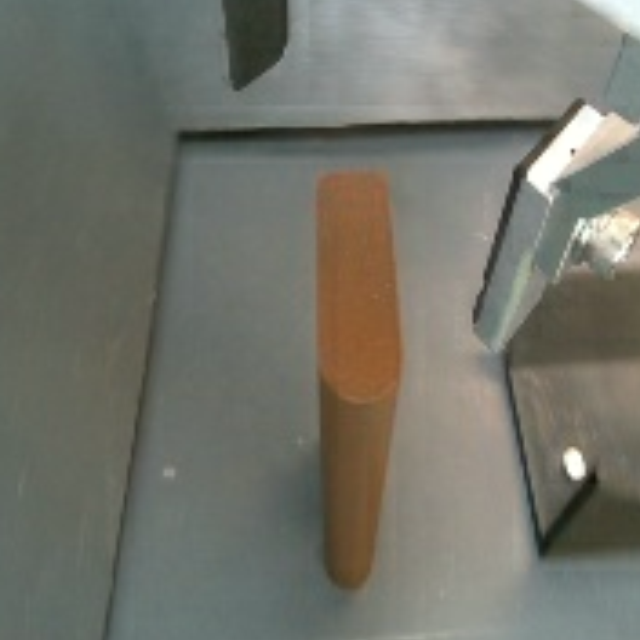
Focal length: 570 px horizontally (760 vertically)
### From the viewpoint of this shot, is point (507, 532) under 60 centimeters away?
yes

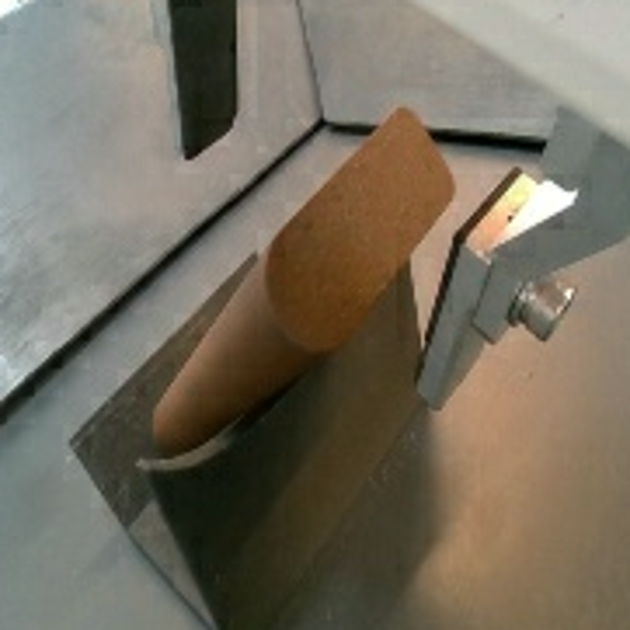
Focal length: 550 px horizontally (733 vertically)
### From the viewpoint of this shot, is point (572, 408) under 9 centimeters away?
no

